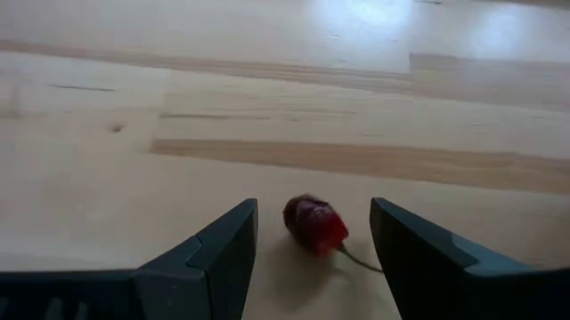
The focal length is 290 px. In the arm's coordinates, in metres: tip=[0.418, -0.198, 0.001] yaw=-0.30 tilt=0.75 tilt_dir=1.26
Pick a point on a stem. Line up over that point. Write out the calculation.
Stem: at (341, 249)
Spot straight below the gripper: (319, 209)
Offset right in the picture ≈ 0.010 m
Offset up in the picture ≈ -0.014 m
Picture right, in the arm's axes = (cos(yaw), sin(yaw)) = (cos(-0.30), sin(-0.30)) = (0.955, -0.296)
Picture up, in the arm's axes = (-sin(yaw), cos(yaw)) = (0.296, 0.955)
Move = offset right × picture right + offset up × picture up = 0.010 × (0.955, -0.296) + (-0.014) × (0.296, 0.955) = (0.005, -0.016) m
New position = tip + move = (0.418, -0.198) + (0.005, -0.016) = (0.423, -0.214) m
Length of the move = √(0.005² + (-0.016)²) = 0.017 m
Lined up before the move (within 0.02 m)? 0.017 < 0.02, so yes
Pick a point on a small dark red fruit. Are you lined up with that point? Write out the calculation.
Small dark red fruit: at (315, 226)
Spot straight below the gripper: (319, 209)
Offset right in the picture ≈ -0.003 m
Offset up in the picture ≈ -0.008 m
Picture right, in the arm's axes = (cos(yaw), sin(yaw)) = (cos(-0.30), sin(-0.30)) = (0.955, -0.296)
Picture up, in the arm's axes = (-sin(yaw), cos(yaw)) = (0.296, 0.955)
Move = offset right × picture right + offset up × picture up = -0.003 × (0.955, -0.296) + (-0.008) × (0.296, 0.955) = (-0.005, -0.007) m
New position = tip + move = (0.418, -0.198) + (-0.005, -0.007) = (0.413, -0.205) m
Length of the move = √((-0.005)² + (-0.007)²) = 0.009 m
Lined up (within 0.02 m)? 0.009 < 0.02, so yes
